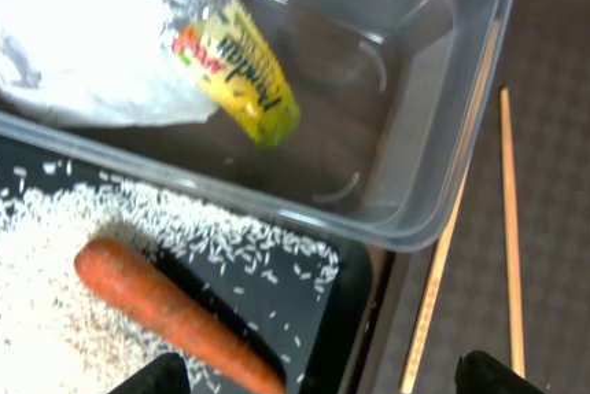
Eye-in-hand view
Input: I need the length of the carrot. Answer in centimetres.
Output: 13.2 cm
